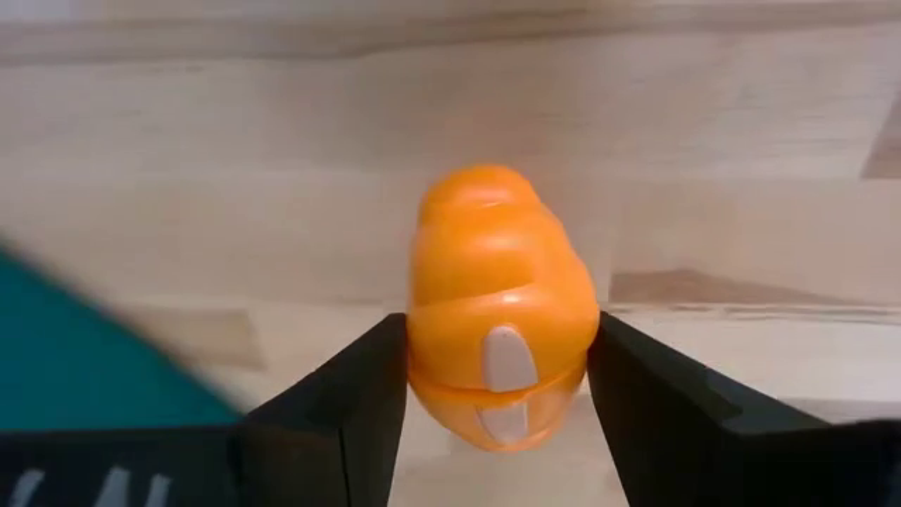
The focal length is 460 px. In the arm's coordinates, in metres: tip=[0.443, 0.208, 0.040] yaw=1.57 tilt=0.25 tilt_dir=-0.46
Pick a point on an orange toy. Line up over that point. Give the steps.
Orange toy: at (501, 316)
Spot straight below the gripper: (504, 333)
Gap right in the picture ≈ -0.001 m
Gap up in the picture ≈ 0.019 m
Picture right, in the arm's axes = (cos(yaw), sin(yaw)) = (cos(1.57), sin(1.57)) = (0.001, 1.000)
Picture up, in the arm's axes = (-sin(yaw), cos(yaw)) = (-1.000, 0.001)
Move = gap right · picture right + gap up · picture up = -0.001 · (0.001, 1.000) + 0.019 · (-1.000, 0.001) = (-0.019, -0.001) m
Goal = tip + move = (0.443, 0.208) + (-0.019, -0.001) = (0.424, 0.207) m
Distance to move = √((-0.019)² + (-0.001)²) = 0.019 m
Already lined up (within 0.02 m)? 0.019 < 0.02, so yes
